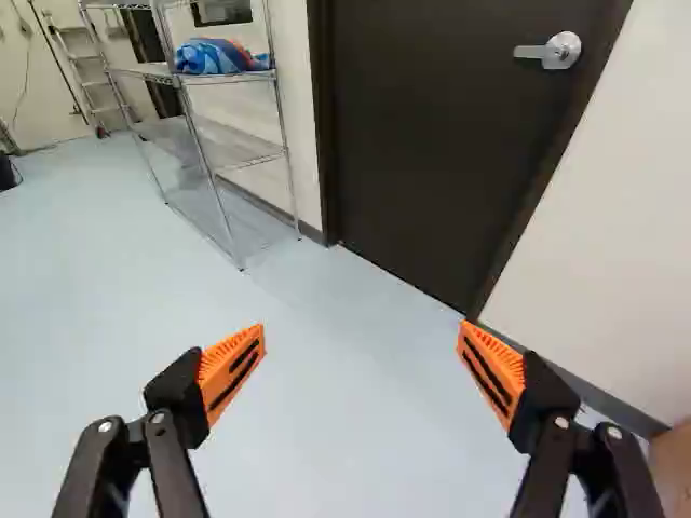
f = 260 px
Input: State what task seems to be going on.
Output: Unclear; the open gripper holds nothing
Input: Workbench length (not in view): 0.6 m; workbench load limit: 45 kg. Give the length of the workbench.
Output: The workbench is 0.6 m long.
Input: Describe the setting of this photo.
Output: Indoor room with a pale, smooth floor
Input: Estimate how far from the lens point (146, 289) is.
Output: 120.7 centimeters
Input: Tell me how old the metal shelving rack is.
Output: Can't tell from the photo
Input: How far is the pale floor at (346, 421) from where the picture was taken?
Output: 80.2 centimeters
